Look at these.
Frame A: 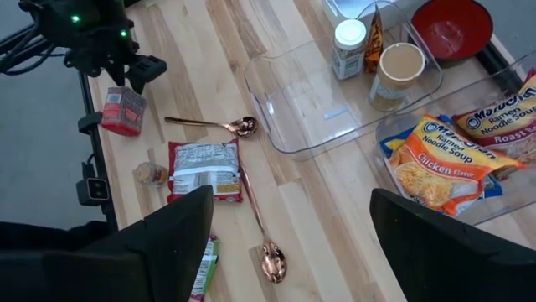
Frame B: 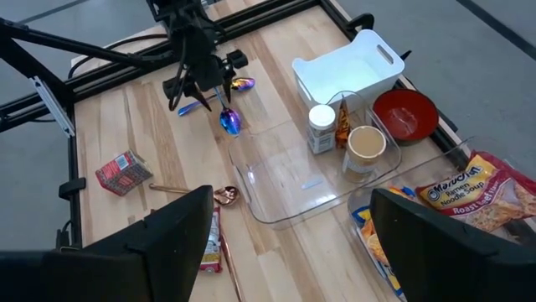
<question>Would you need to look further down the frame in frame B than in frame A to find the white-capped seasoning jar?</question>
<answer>yes</answer>
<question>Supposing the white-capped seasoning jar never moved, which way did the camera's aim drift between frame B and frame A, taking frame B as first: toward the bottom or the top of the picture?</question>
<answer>the bottom</answer>
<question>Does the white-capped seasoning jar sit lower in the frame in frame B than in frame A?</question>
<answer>yes</answer>
